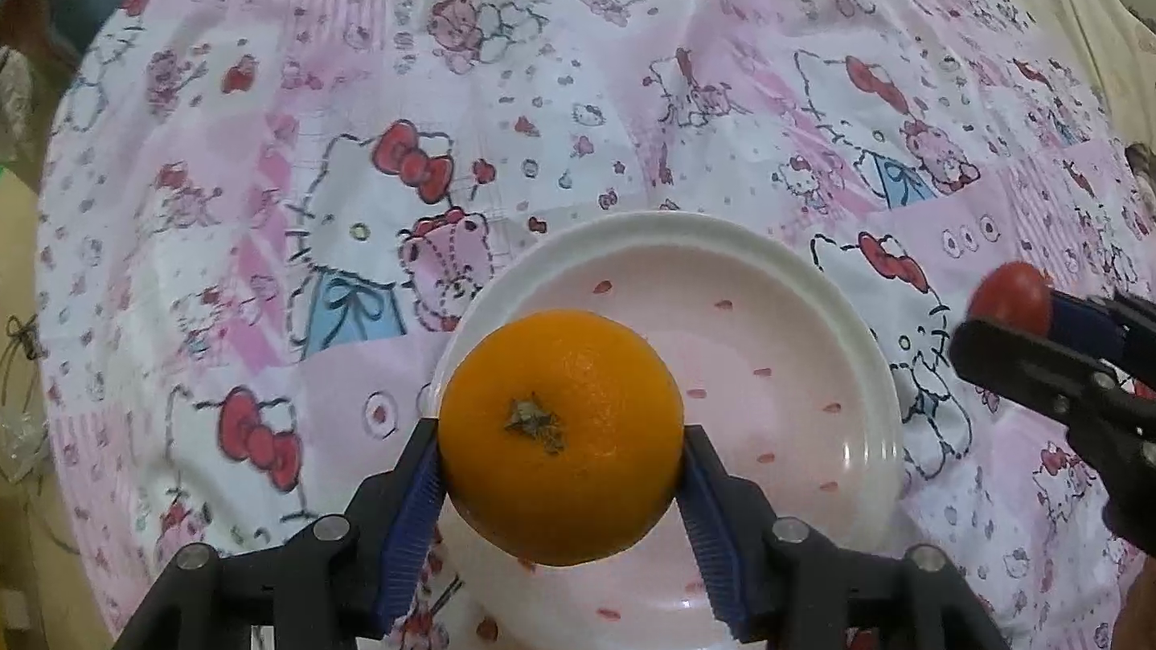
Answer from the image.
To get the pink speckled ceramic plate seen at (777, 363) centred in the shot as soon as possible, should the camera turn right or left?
Right.

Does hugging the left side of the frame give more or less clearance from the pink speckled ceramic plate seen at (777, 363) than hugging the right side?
More.

